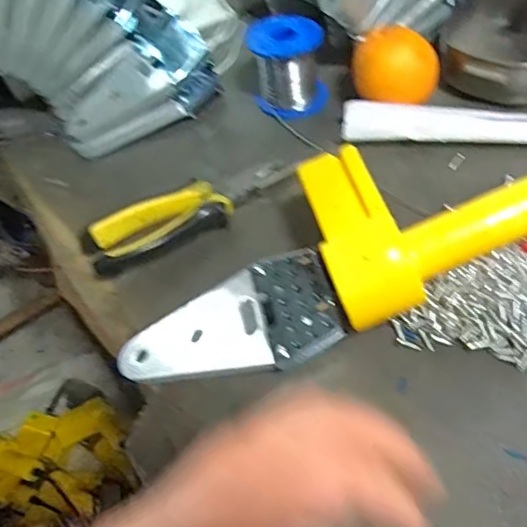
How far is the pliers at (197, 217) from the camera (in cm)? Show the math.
Opposite edges: (87, 256), (295, 165)
Actual span across the view ≈ 17.2 cm
Span in pixels = √((295 - 87)² + (256 - 165)²) = 227 px
Focal length ≈ 530 px
Depth = focal length × actual span / span in pixels = 530 × 17.2 / 227 = 40.2 cm
